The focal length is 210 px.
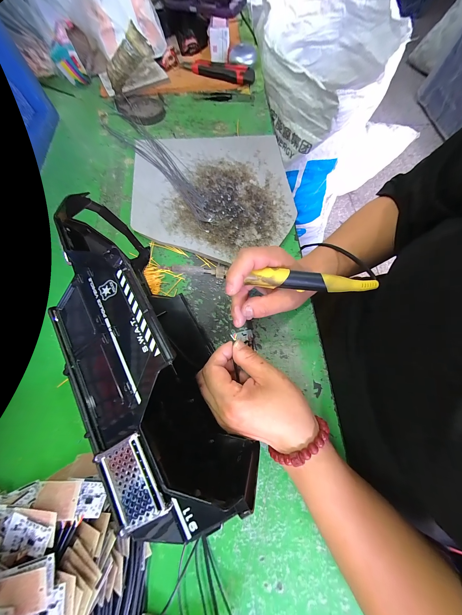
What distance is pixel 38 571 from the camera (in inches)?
5.87

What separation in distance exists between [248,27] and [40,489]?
95.1 centimetres

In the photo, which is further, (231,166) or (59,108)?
(59,108)

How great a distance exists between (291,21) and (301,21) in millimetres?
27

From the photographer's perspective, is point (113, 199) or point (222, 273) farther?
point (113, 199)

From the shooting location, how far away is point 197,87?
468 mm

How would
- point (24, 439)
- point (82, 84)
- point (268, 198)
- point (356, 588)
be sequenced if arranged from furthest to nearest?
point (82, 84), point (268, 198), point (24, 439), point (356, 588)

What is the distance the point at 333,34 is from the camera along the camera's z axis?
1.862ft

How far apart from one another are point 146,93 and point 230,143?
0.814 ft

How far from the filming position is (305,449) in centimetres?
17.9

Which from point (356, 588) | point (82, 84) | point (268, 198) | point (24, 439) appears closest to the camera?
point (356, 588)

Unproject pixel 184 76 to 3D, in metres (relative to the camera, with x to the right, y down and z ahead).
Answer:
(-0.104, -0.514, 0.474)

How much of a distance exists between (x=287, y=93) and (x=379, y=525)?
70.5cm

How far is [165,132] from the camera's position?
0.418 m

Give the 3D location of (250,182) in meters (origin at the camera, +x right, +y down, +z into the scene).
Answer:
(0.032, -0.209, 0.356)

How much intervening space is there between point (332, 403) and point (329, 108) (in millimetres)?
544

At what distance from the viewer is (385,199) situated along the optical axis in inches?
11.18

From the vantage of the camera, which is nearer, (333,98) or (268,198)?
(268,198)

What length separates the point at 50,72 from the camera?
1.502 feet

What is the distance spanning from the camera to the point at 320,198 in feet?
2.371

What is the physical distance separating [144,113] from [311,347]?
1.782 ft

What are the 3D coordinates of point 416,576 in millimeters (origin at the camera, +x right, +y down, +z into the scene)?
(132, 192, 153)

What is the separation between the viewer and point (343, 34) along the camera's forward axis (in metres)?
0.558
